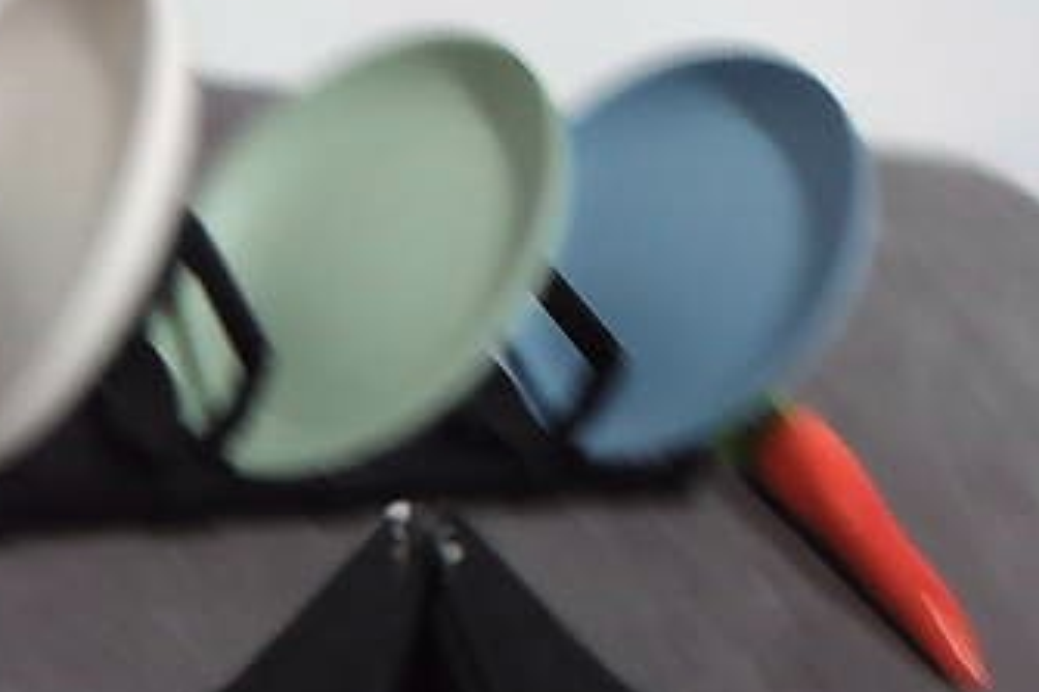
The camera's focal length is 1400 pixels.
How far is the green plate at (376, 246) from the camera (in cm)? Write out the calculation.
Actual size ≈ 18.5 cm
Edges: (166, 380), (562, 137)
Apparent size = √((562 - 166)² + (380 - 137)²) = 465 px
Depth = focal length × actual size / apparent size = 1400 × 18.5 / 465 = 55.7 cm
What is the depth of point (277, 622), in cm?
48.7
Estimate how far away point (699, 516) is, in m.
0.62
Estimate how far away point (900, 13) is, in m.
1.10
